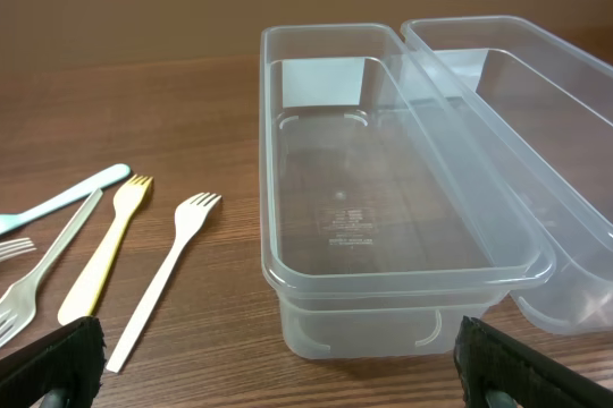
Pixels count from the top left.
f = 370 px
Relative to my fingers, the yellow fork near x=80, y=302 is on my left.
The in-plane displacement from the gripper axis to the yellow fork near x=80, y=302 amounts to 6 in to the left and 4 in down.
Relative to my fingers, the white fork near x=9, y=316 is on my left.
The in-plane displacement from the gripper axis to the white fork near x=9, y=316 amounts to 7 in to the left and 4 in down.
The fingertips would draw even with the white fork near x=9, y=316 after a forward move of 5 in.
